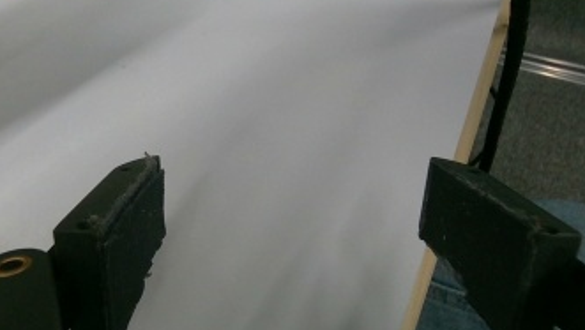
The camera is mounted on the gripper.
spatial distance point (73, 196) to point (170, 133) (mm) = 54
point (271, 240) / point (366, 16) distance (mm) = 169
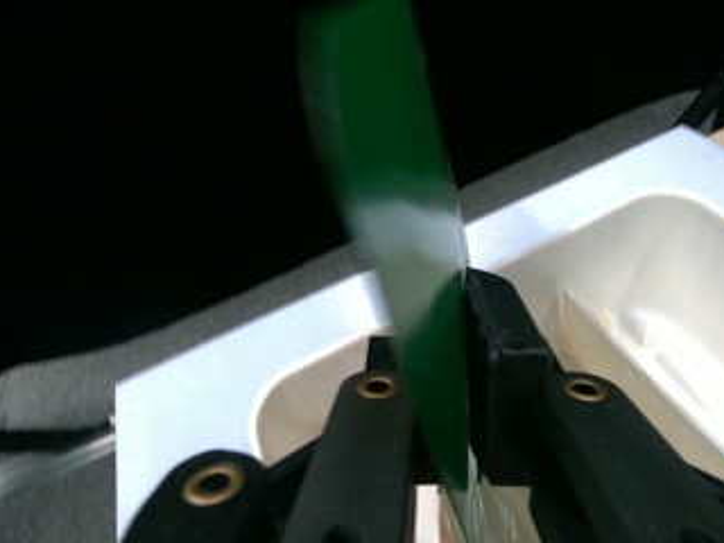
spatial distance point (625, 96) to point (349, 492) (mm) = 1387
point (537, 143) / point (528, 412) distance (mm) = 1272
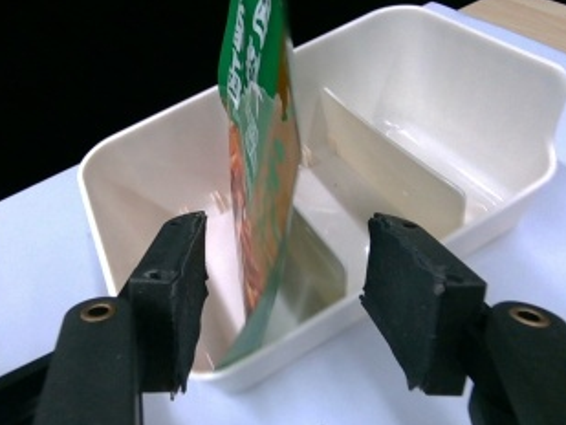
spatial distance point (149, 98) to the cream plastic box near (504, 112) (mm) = 911
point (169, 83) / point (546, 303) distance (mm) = 944
